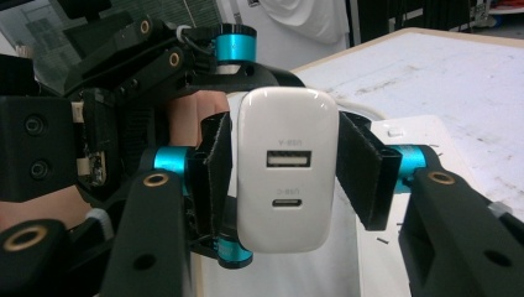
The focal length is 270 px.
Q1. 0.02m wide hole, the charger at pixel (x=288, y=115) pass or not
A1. No.

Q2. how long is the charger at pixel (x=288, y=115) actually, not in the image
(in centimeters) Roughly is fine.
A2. Roughly 6cm.

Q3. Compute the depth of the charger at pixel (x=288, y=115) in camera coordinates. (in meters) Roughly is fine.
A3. It's about 0.09m away.

